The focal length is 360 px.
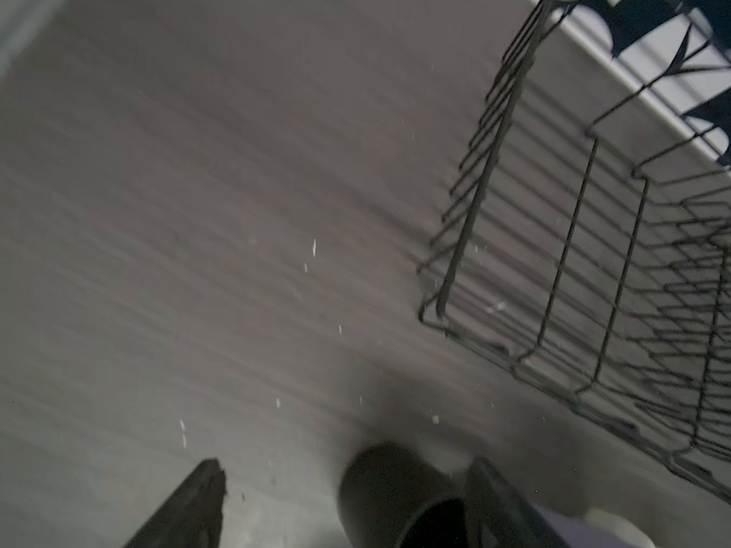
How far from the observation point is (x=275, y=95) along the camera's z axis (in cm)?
29.1

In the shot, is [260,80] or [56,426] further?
[260,80]

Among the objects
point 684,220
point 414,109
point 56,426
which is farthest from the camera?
point 684,220

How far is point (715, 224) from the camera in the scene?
0.52m

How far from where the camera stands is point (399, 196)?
324mm

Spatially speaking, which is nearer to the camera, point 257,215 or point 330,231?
point 257,215

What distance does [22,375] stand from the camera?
204 millimetres

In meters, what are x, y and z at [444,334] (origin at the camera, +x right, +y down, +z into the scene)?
(0.069, 0.050, 0.324)

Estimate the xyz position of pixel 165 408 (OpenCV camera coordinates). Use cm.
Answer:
(-13.6, 8.5, 23.1)

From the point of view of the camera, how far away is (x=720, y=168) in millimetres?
540

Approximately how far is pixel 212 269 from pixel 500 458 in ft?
0.96

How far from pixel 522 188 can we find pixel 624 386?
227 millimetres

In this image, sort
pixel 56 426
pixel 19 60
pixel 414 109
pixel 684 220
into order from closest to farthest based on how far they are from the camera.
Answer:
pixel 56 426 < pixel 19 60 < pixel 414 109 < pixel 684 220

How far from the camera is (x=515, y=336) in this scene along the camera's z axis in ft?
1.16

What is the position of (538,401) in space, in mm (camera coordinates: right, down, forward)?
(165, 115, 357)

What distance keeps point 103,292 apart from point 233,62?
0.628 feet

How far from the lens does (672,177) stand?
19.47 inches

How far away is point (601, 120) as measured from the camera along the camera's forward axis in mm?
453

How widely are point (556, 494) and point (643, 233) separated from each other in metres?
0.30

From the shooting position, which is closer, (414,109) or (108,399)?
(108,399)

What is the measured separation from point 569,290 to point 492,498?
0.36 meters

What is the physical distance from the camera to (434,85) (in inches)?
14.10

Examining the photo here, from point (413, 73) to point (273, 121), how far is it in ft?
0.49
